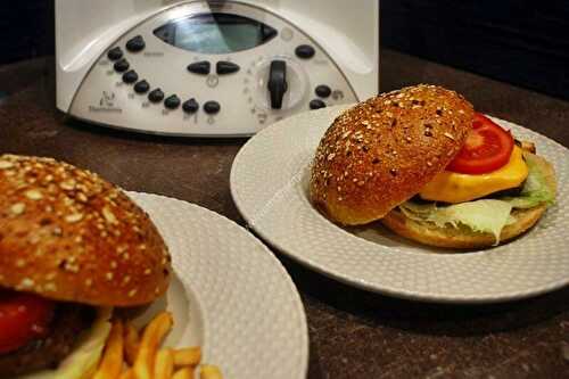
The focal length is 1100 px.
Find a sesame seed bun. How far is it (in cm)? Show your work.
Position in the image: (466, 233)
Opposite edges: (397, 233), (554, 190)
Apparent size = sqrt((554 - 397)**2 + (233 - 190)**2) = 163 px
Physical size ~ 9.6 cm
Depth = focal length * physical size / apparent size = 1100 * 9.6 / 163 = 64.8 cm
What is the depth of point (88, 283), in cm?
52.5
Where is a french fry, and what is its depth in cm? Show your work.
Position in the image: (131, 343)
Opposite edges: (129, 322), (131, 364)
Apparent size = sqrt((131 - 129)**2 + (364 - 322)**2) = 42 px
Physical size ~ 2.1 cm
Depth = focal length * physical size / apparent size = 1100 * 2.1 / 42 = 55.0 cm
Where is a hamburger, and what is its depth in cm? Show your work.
Position in the image: (430, 171)
Opposite edges: (316, 150), (553, 194)
Apparent size = sqrt((553 - 316)**2 + (194 - 150)**2) = 241 px
Physical size ~ 14.5 cm
Depth = focal length * physical size / apparent size = 1100 * 14.5 / 241 = 66.2 cm
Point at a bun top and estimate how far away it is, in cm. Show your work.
Position in the image: (387, 151)
Opposite edges: (314, 203), (462, 97)
Apparent size = sqrt((462 - 314)**2 + (203 - 97)**2) = 182 px
Physical size ~ 10.9 cm
Depth = focal length * physical size / apparent size = 1100 * 10.9 / 182 = 65.9 cm
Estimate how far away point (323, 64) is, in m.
0.770
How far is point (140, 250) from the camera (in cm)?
54.9
